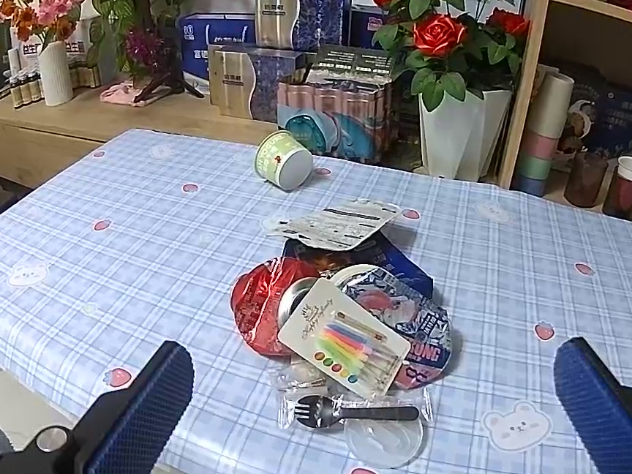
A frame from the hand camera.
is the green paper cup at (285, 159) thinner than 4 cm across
No

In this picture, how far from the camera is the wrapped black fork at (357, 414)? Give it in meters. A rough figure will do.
0.36 m

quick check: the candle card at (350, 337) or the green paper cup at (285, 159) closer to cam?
The candle card

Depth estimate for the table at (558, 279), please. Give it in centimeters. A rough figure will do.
58 cm

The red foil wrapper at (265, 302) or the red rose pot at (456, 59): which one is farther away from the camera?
The red rose pot

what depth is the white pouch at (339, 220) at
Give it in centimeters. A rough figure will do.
55 cm

